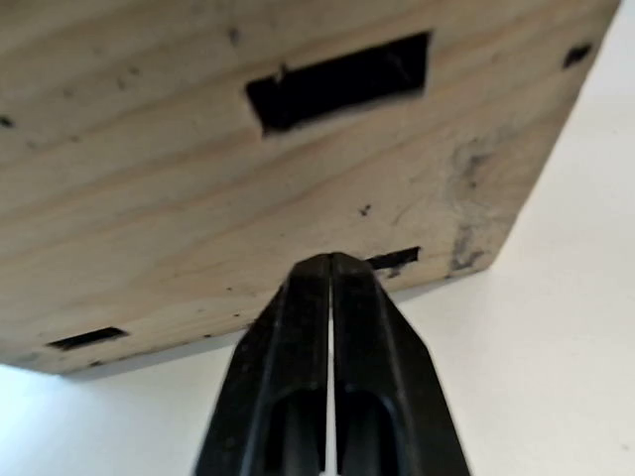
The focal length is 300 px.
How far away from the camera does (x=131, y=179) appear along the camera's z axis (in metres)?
0.073

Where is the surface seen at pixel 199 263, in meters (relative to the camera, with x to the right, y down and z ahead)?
(-0.042, 0.004, 0.104)

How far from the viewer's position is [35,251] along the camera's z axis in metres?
0.086

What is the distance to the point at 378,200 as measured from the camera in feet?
0.304

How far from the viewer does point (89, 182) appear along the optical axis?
7.1 centimetres

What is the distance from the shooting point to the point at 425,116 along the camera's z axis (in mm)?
72

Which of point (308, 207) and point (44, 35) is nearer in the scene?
point (44, 35)

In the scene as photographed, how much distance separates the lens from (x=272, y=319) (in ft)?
0.228

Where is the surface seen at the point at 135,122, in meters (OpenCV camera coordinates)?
(-0.039, -0.027, 0.062)

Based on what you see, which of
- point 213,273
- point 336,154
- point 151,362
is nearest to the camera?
point 336,154

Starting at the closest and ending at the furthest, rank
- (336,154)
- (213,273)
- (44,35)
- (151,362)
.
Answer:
(44,35) → (336,154) → (213,273) → (151,362)

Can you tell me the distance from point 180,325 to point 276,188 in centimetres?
9.6

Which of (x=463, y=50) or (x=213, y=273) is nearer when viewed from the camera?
(x=463, y=50)

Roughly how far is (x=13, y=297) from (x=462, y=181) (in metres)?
0.154

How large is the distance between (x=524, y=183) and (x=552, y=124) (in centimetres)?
2.2

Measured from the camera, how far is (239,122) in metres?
0.066

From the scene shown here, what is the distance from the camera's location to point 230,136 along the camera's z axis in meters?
0.069

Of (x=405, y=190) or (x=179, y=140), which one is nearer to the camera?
(x=179, y=140)

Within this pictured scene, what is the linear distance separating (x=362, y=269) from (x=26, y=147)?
82 millimetres

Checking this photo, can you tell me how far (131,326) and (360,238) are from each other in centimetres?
11.0

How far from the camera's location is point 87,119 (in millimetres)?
60

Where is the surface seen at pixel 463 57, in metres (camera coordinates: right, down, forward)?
(0.030, -0.041, 0.063)

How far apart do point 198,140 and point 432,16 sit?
53 millimetres
